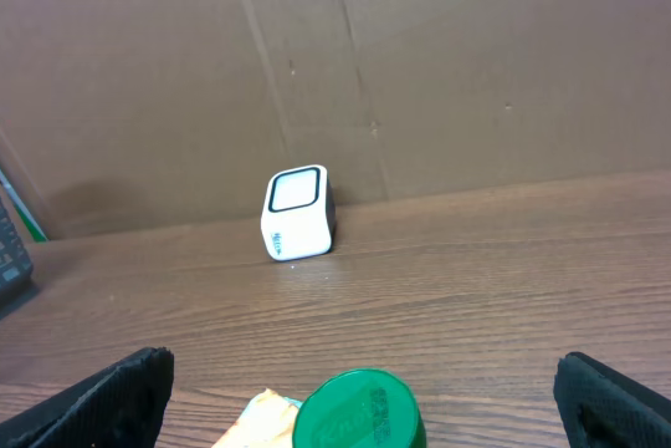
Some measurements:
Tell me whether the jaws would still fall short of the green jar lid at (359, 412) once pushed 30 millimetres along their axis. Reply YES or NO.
YES

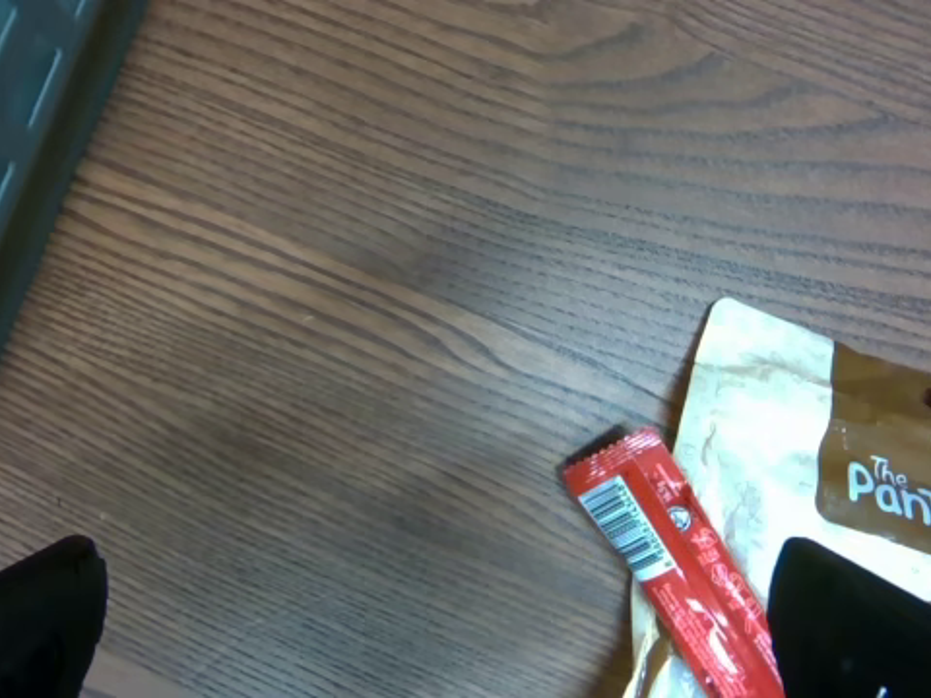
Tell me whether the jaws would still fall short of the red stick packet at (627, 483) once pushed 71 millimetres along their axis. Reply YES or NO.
YES

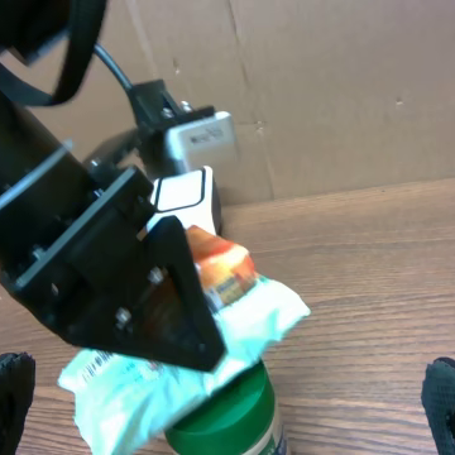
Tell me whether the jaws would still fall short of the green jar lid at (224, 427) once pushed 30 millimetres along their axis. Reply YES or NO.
YES

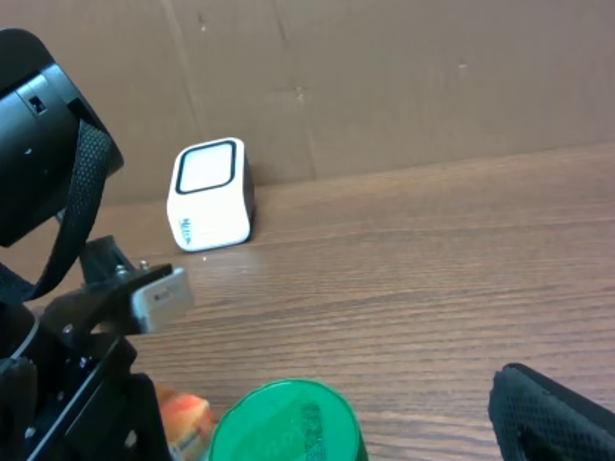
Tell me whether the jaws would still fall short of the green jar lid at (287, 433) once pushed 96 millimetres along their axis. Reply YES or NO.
NO

